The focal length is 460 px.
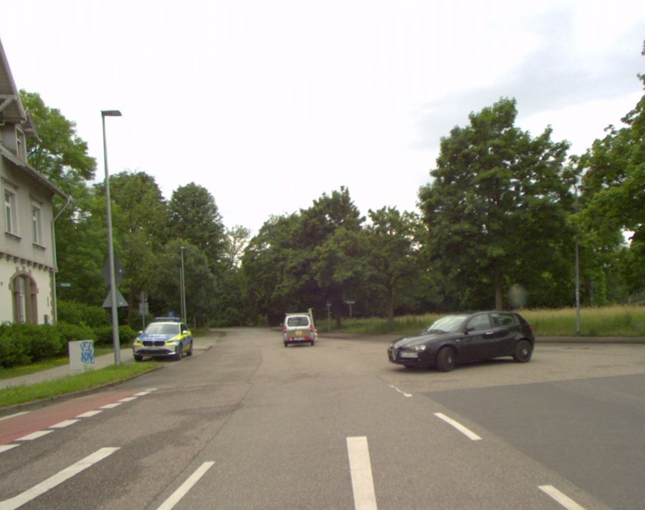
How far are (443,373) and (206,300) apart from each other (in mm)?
46338

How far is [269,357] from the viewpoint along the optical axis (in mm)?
19554

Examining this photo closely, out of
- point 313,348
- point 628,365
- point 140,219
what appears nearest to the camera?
point 628,365

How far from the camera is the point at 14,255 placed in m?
22.0

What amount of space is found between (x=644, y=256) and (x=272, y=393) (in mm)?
20582

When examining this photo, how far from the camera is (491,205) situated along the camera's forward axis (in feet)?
74.7

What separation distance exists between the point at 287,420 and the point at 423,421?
2.16m

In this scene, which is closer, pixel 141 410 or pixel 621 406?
pixel 621 406

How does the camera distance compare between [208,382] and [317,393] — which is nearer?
[317,393]

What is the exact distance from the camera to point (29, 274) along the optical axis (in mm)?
23669

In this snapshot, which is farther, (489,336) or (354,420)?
(489,336)

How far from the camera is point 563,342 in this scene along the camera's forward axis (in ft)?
64.8

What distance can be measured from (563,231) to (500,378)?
14.6 meters

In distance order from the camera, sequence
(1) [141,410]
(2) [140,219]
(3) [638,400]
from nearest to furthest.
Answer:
(3) [638,400] < (1) [141,410] < (2) [140,219]

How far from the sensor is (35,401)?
9.57 metres

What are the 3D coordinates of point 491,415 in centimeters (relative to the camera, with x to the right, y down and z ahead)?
(259, 243, 669)

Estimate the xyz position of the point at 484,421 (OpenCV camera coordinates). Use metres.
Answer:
(2.34, 2.39, 6.31)

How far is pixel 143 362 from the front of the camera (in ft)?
64.2

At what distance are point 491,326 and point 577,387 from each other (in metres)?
3.30

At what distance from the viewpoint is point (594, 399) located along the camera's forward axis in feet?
24.2

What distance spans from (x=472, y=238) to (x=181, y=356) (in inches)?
578

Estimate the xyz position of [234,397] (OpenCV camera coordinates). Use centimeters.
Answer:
(-184, 301, 953)

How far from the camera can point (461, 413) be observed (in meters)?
6.99
